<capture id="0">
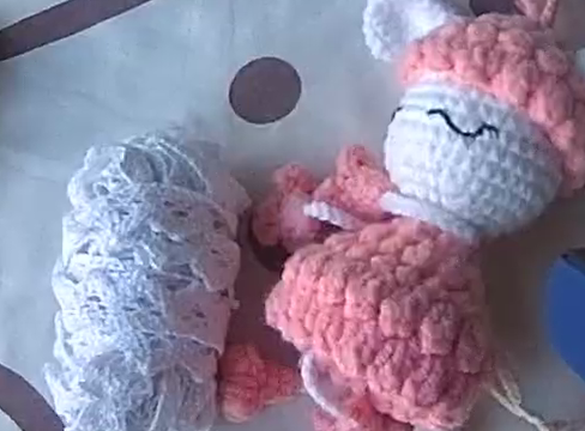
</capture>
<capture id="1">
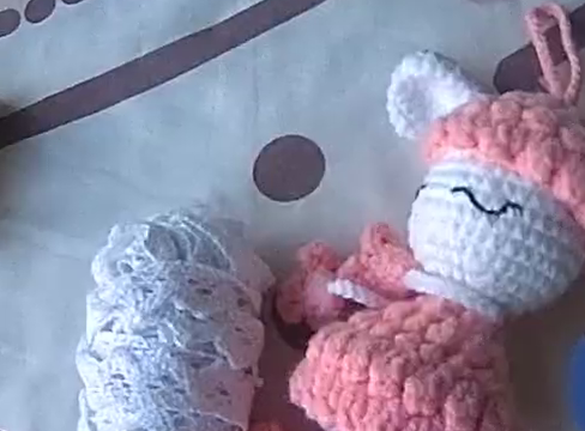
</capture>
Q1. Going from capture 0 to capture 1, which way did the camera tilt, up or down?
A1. Up

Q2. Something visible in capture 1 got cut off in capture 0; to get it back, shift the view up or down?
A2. Up

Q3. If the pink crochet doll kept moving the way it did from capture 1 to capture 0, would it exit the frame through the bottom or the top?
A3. The top

